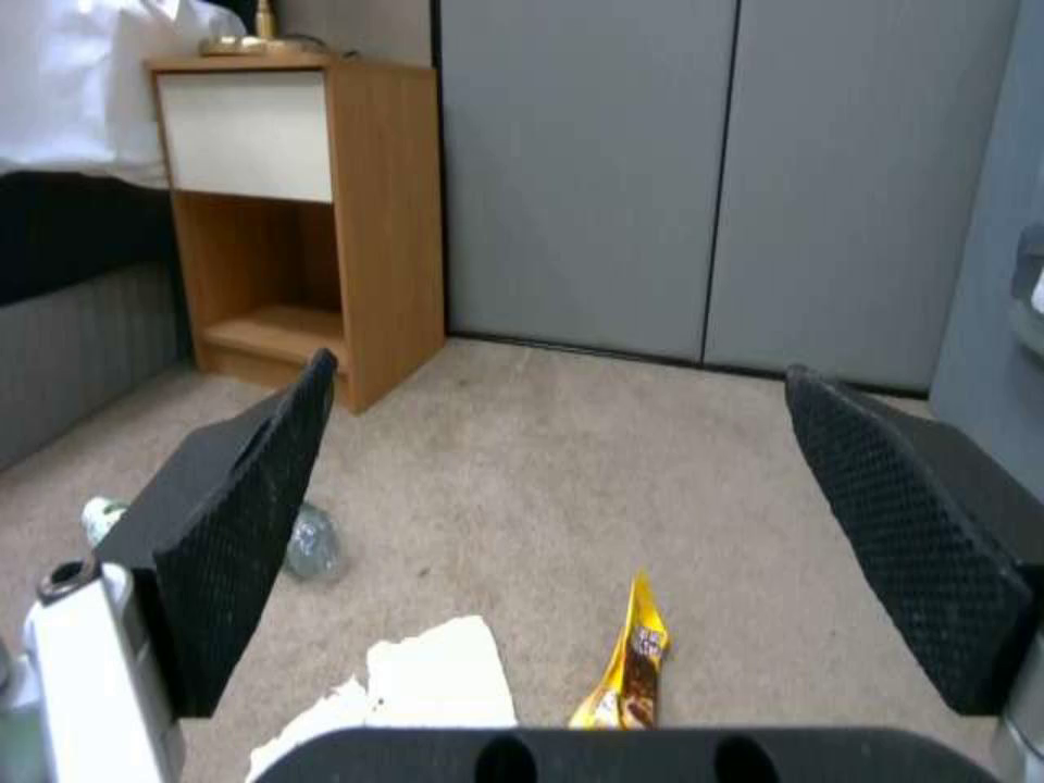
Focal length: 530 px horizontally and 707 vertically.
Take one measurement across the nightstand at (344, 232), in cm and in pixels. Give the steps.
Physical size ≈ 48.6 cm
Edges: (177, 238), (439, 229)
Apparent size = √((439 - 177)² + (238 - 229)²) = 262 px
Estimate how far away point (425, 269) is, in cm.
107.5
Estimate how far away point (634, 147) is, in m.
1.026
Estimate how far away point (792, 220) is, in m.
0.985
